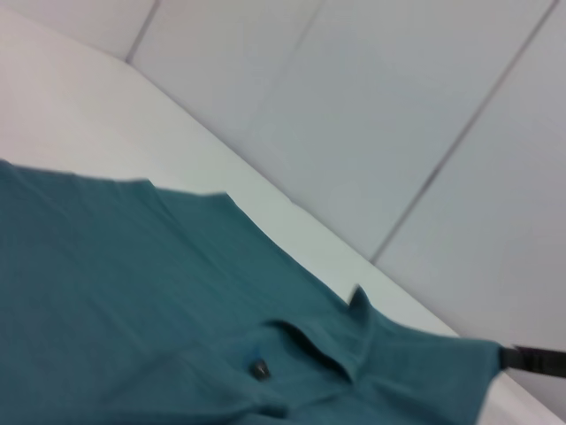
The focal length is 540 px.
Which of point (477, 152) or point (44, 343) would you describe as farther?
point (477, 152)

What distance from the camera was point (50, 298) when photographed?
0.35 m

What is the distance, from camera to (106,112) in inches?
32.95

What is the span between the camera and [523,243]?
868 mm

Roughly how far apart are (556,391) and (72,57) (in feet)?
3.32

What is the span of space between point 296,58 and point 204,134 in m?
0.24

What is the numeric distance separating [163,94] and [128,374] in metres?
1.00

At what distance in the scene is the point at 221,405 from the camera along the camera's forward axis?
1.151 ft

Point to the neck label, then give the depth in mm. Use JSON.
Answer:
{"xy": [258, 369], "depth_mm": 416}

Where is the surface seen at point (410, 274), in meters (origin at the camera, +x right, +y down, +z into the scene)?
(0.236, 0.103, 0.954)

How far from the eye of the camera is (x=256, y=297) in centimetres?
53.7

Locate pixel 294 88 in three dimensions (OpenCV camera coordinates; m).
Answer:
(0.036, -0.259, 1.099)

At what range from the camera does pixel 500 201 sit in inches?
34.97

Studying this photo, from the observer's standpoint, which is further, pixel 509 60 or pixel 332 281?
pixel 509 60

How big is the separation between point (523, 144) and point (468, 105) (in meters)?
0.11

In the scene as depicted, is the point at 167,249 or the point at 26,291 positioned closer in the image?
the point at 26,291

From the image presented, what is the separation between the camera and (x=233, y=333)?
448mm

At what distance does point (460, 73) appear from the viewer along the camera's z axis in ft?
3.06
